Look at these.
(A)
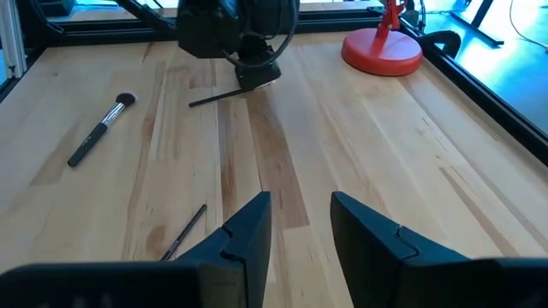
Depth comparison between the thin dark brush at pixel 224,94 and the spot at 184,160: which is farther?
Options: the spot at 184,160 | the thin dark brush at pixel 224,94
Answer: the thin dark brush at pixel 224,94
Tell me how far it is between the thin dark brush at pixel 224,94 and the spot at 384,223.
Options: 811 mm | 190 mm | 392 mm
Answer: 392 mm
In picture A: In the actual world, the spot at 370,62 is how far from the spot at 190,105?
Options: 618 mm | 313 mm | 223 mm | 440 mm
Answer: 313 mm
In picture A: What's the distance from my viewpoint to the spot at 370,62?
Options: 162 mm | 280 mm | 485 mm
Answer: 485 mm
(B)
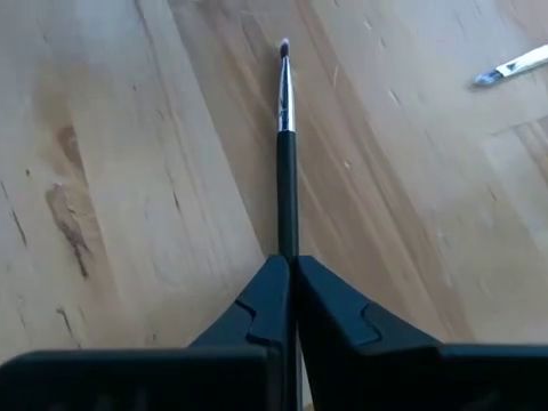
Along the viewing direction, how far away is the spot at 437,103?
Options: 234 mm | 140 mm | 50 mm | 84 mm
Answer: 140 mm
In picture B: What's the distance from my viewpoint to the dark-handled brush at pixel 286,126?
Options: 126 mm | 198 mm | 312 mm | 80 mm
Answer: 126 mm
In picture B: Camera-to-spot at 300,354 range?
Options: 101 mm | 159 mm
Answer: 101 mm
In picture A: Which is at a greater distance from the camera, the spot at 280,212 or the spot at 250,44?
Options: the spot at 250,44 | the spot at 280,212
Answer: the spot at 250,44
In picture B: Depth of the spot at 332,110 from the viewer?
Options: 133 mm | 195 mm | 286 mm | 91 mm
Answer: 133 mm
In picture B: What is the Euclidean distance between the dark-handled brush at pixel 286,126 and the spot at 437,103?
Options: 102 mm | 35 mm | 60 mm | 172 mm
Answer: 60 mm
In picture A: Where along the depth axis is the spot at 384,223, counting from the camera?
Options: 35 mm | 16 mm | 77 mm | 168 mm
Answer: 77 mm
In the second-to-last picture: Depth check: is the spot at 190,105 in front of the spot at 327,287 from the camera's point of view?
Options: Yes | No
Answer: No
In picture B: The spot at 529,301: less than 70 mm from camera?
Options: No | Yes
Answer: No
